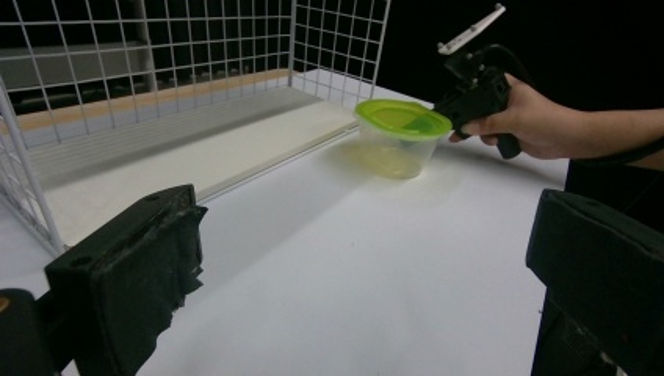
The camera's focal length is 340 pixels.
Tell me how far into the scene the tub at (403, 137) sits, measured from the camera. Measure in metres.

Roughly 0.35 metres from the viewpoint.

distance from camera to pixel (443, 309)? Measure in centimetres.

24 centimetres, roughly.

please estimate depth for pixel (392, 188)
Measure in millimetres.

365 millimetres or so.

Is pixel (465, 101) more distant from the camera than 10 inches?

Yes.

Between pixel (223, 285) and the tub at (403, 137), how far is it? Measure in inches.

Roughly 9 inches.

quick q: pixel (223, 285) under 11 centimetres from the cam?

No.

